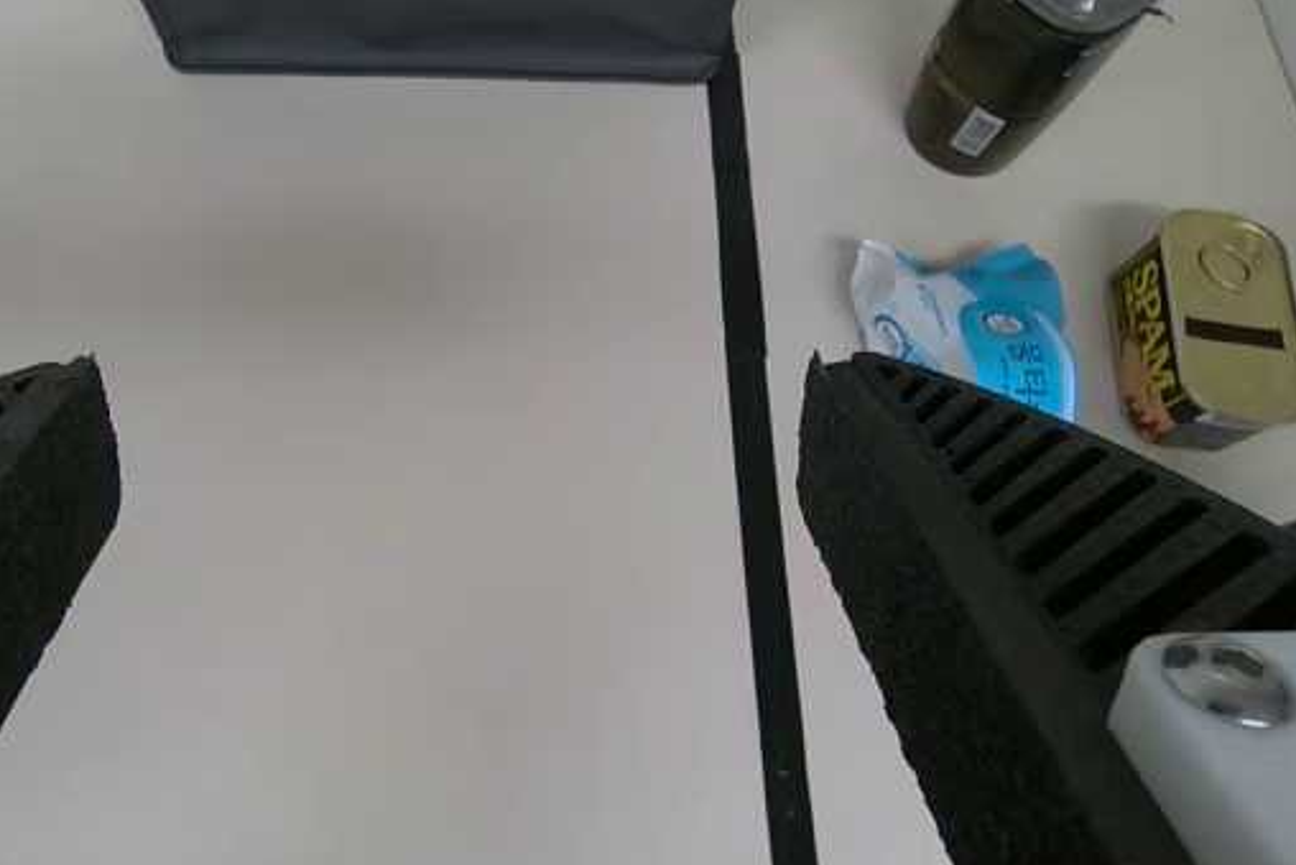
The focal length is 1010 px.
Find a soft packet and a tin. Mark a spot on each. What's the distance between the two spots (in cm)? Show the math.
Soft packet: pixel (963, 325), depth: about 43.3 cm
Tin: pixel (1218, 330), depth: about 44.3 cm
Gap in the image plane: about 12.0 cm
Depth gap = 44.3 - 43.3 = 1.0 cm
Distance = sqrt(gap in the image plane^2 + depth gap^2) = sqrt(12.0^2 + 1.0^2) = 12.0 cm
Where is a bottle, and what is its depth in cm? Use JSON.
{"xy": [1026, 26], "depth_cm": 43.4}
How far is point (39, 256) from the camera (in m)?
0.49
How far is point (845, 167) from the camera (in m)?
0.53
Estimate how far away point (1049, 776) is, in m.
0.06
